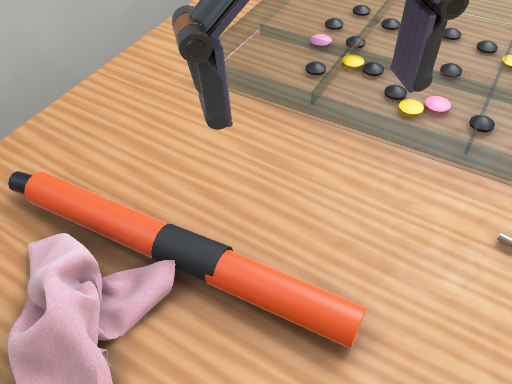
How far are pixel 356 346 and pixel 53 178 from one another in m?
0.421

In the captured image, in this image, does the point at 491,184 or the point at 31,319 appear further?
the point at 491,184

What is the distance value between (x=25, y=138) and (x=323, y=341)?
1.768ft

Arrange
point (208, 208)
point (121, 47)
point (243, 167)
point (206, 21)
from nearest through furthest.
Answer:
point (206, 21), point (208, 208), point (243, 167), point (121, 47)

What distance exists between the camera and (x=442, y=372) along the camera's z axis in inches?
18.70

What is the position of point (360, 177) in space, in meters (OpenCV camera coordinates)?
(0.144, -0.020, 0.657)

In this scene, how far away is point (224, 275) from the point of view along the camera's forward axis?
511 millimetres

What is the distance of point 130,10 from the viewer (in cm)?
150.9

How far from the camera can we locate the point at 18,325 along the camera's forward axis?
0.492m

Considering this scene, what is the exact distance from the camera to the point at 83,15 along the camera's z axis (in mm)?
1355

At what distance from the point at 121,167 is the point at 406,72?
50.9 centimetres

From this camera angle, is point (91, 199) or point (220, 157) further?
point (220, 157)

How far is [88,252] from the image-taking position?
530mm

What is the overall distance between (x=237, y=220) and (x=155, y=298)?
14.9 cm

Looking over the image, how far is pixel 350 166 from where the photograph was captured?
2.204 feet

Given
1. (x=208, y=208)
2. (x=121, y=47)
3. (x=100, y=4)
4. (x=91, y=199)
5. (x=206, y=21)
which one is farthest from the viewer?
(x=121, y=47)

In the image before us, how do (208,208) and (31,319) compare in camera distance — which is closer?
(31,319)

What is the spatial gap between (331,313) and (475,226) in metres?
0.246

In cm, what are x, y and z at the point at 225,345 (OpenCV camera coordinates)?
(-3.2, 16.1, 50.0)

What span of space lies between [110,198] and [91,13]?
94.4 centimetres

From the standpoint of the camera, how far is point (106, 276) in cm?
55.8

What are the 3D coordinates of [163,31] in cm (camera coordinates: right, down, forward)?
(-18.1, -31.5, 93.6)

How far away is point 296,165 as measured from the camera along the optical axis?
26.62 inches
